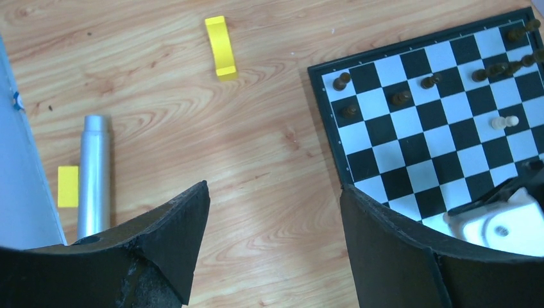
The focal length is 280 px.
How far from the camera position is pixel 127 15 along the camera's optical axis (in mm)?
369

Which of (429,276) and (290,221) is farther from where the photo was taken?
(290,221)

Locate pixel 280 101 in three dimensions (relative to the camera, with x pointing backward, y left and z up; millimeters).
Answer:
(-374, -4, 74)

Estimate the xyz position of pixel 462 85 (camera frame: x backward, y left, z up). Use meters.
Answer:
(-0.363, -0.245, 0.094)

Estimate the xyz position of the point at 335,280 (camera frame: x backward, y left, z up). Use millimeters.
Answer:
(-370, -79, -166)

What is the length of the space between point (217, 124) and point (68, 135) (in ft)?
0.643

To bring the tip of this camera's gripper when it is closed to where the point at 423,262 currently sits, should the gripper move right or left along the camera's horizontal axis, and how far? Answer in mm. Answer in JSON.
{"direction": "right", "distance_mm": 37}

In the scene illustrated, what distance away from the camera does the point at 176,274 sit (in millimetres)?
99

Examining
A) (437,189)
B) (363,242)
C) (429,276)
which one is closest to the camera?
(429,276)

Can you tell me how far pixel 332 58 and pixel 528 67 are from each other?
0.237 meters

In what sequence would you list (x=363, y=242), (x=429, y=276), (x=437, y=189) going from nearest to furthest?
(x=429, y=276) → (x=363, y=242) → (x=437, y=189)

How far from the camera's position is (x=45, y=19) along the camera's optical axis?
36.4 centimetres

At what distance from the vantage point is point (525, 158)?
36.3 centimetres

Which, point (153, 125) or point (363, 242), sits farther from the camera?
point (153, 125)

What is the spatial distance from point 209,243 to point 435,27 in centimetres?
43.1

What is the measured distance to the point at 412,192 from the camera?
0.356 m

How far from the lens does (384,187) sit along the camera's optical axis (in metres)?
0.355

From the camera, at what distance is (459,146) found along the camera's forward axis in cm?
36.0

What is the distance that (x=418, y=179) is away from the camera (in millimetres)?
357

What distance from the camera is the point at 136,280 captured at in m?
0.071

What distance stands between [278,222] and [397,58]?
0.876 ft

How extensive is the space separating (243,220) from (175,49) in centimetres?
24.6

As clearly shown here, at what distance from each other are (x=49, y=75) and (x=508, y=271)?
1.579 feet

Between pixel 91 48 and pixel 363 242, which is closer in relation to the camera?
pixel 363 242

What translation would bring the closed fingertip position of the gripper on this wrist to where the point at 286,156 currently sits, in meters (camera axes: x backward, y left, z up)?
(-0.223, -0.014, 0.017)

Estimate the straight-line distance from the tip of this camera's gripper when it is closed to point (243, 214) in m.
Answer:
0.231

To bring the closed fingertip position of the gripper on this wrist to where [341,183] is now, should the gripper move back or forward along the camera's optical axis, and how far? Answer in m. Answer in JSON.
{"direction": "forward", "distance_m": 0.205}
